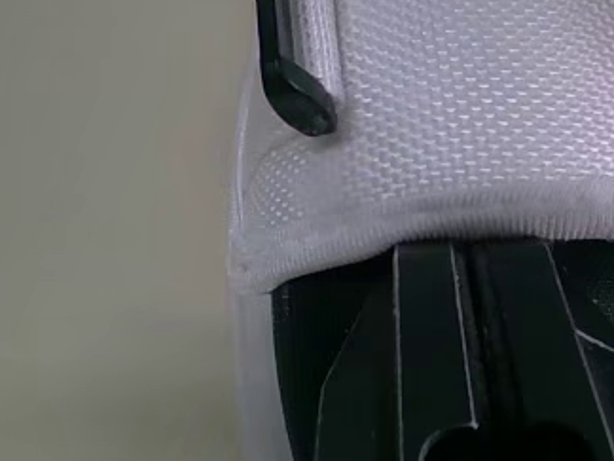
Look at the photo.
Q1. I want the one farther from the camera, the spot at pixel (383, 101) or the spot at pixel (63, 441). Format: JSON
A1. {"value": "spot at pixel (63, 441)"}

Q2. What is the distance between the camera and the spot at pixel (368, 198) in millimeters? Roughly is fine. Format: JSON
A2. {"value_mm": 84}

Q3. So how far away from us is the spot at pixel (436, 257) in this picture in millimeters? Roughly is fine. Format: JSON
A3. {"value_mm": 77}

Q4. i need the depth for the spot at pixel (527, 181)
Give it in millimeters. Roughly is fine. Format: JSON
A4. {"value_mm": 80}

Q5. Of the spot at pixel (165, 327) and the spot at pixel (472, 169), which lies nearer to the camera? Format: JSON
A5. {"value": "spot at pixel (472, 169)"}

